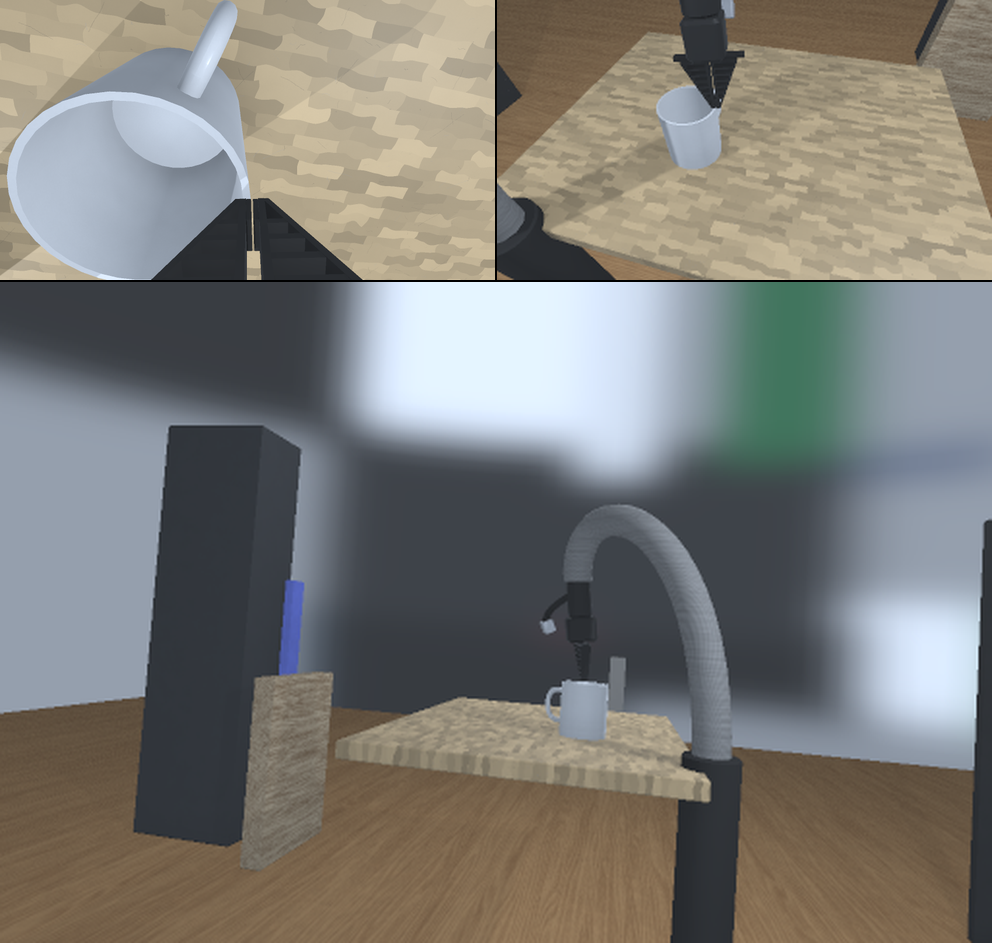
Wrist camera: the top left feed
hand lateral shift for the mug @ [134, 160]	Left 0.081 m.
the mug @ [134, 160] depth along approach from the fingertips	0.088 m.
